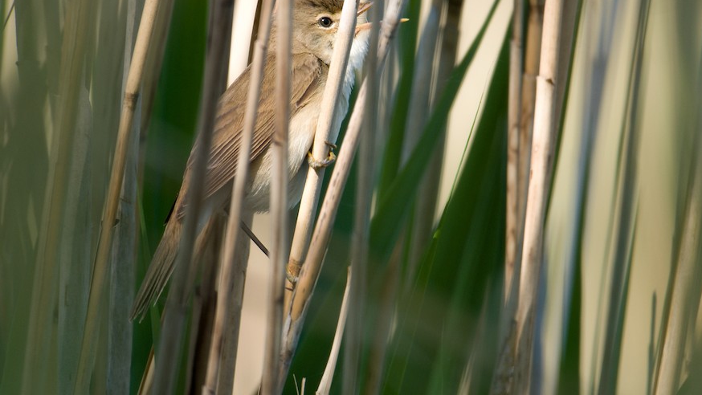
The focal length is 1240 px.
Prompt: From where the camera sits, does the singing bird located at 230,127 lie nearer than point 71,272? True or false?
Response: False.

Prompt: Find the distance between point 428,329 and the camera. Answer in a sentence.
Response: In this image, the depth of point 428,329 is roughly 32.1 cm.

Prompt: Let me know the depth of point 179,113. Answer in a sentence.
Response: The z-distance from the camera to point 179,113 is 34.8 cm.

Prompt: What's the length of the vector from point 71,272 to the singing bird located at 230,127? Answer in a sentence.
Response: The real-world distance between point 71,272 and the singing bird located at 230,127 is approximately 10.5 cm.

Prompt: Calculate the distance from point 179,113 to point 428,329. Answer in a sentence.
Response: The direct distance between point 179,113 and point 428,329 works out to 9.5 cm.

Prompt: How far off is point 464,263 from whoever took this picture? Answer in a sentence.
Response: The camera's distance to point 464,263 comes out to 32.4 cm.

